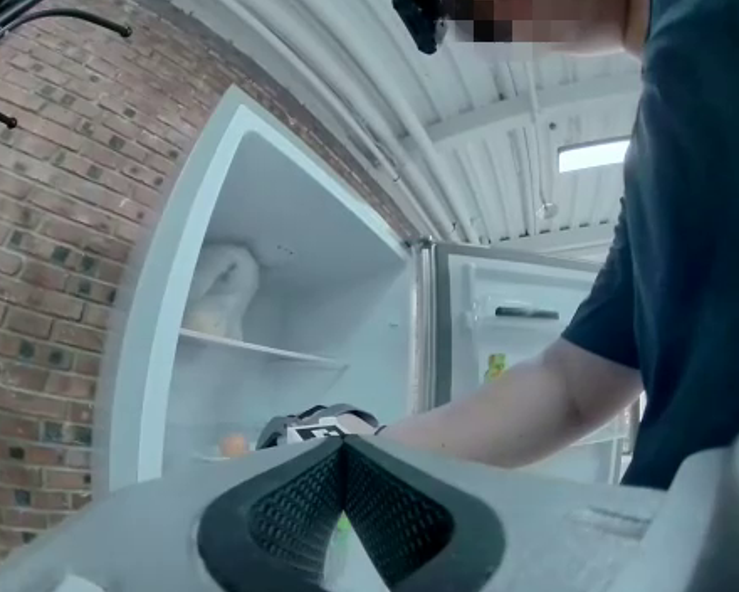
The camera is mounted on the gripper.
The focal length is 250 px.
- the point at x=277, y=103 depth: 41.5 inches.
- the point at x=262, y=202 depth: 14.3 inches.
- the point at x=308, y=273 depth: 23.7 inches.
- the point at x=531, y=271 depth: 20.2 inches.
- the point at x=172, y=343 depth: 6.3 inches.
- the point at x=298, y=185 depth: 13.4 inches.
